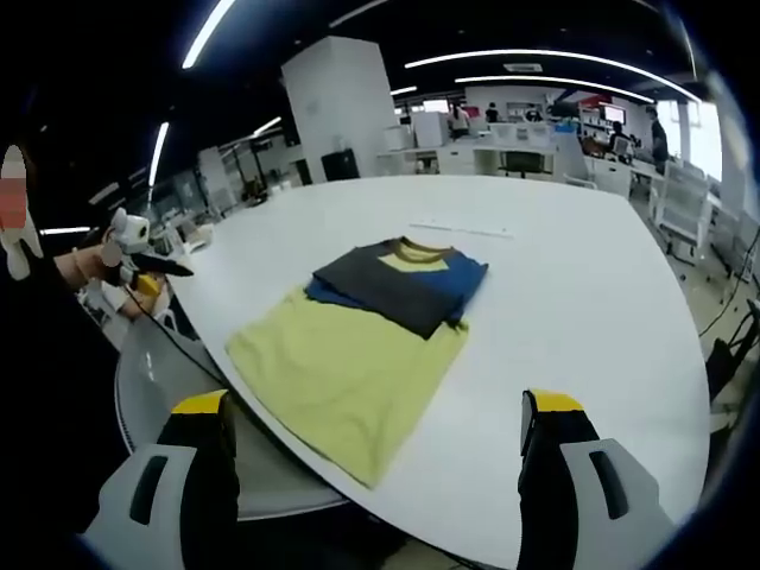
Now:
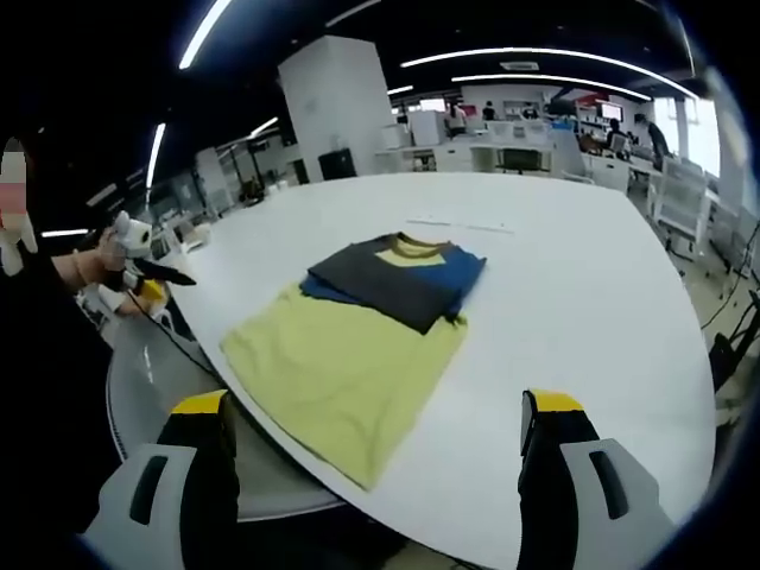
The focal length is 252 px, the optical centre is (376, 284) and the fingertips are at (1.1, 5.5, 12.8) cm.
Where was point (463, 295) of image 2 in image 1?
[465, 301]
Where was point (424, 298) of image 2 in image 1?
[427, 303]
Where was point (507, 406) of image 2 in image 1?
[507, 410]
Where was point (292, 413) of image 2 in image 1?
[297, 415]
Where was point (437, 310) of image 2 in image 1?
[439, 315]
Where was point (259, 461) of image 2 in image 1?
[262, 460]
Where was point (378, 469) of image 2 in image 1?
[381, 469]
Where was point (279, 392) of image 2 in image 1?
[285, 394]
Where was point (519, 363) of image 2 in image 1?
[519, 365]
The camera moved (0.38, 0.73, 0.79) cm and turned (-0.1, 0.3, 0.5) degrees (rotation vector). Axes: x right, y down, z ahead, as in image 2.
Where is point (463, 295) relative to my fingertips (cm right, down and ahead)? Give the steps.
Match in image 1: (465, 301)
Lens distortion: small
With the camera's turn undone = (465, 301) rotated by (0.1, -0.3, -0.5) degrees = (464, 300)
Parallax in y = 300 - 295 = 5 px, too small to triangulate
Depth by eye ≈ 36.1 cm
Right of the camera ≈ 13.0 cm
Down from the camera ≈ 1.6 cm
From the fingertips = (right, down, depth) - fingertips = (13.0, 1.6, 36.1) - (1.1, 5.5, 12.8) = (11.9, -3.9, 23.3) cm
Between the fingers? no
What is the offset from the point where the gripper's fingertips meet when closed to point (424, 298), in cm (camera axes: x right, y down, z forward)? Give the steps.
Match in image 1: (427, 303)
Lens distortion: small
With the camera's turn undone = (427, 303) rotated by (0.1, -0.3, -0.5) degrees = (426, 302)
Parallax in y = 302 - 298 = 4 px, too small to triangulate
Depth by eye ≈ 37.7 cm
Right of the camera = (x - centre x) × depth / focal length = (424 - 376) × 37.7 / 252 = 7.2 cm
Down from the camera = (y - centre y) × depth / focal length = (298 - 284) × 37.7 / 252 = 2.1 cm
From the fingertips = (right, down, depth) - fingertips = (7.2, 2.1, 37.7) - (1.1, 5.5, 12.8) = (6.1, -3.4, 24.9) cm
Between the fingers? no
